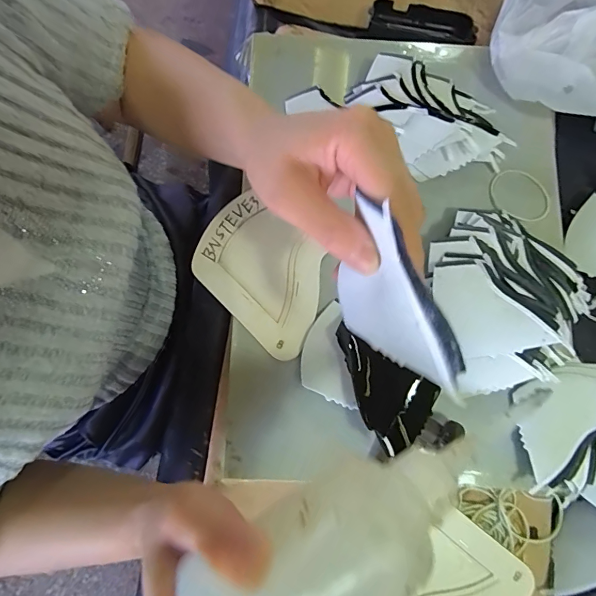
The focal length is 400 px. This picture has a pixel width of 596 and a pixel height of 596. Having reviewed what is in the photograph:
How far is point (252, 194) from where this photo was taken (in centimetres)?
34.9

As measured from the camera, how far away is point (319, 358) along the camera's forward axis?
1.034ft

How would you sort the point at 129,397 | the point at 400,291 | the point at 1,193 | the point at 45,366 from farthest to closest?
the point at 129,397
the point at 45,366
the point at 1,193
the point at 400,291

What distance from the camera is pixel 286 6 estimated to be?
17.00 inches

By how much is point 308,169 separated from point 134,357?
1.037 feet

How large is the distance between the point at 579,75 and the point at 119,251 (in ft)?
1.247

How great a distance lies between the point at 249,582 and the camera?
0.147 m

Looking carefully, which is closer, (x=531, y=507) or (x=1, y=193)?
(x=1, y=193)

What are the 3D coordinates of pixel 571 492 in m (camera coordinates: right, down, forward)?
(0.213, 0.151, 0.308)

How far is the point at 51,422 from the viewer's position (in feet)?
0.810

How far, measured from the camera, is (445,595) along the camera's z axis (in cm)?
31.0

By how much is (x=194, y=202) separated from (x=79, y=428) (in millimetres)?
299

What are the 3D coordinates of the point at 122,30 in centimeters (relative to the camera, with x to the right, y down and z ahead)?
(-13.1, -20.0, 29.7)

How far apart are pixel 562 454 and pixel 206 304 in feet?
1.040

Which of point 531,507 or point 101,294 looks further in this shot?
point 531,507

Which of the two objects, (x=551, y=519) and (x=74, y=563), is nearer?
(x=74, y=563)

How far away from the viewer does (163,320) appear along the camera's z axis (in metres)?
0.441

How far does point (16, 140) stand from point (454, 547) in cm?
40.5

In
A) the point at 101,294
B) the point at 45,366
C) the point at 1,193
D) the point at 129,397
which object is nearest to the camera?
the point at 1,193

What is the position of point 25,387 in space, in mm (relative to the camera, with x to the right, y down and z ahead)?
(-157, 51, 229)

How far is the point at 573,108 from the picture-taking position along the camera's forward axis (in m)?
0.340

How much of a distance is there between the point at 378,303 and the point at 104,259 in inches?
7.09

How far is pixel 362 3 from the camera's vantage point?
0.441m
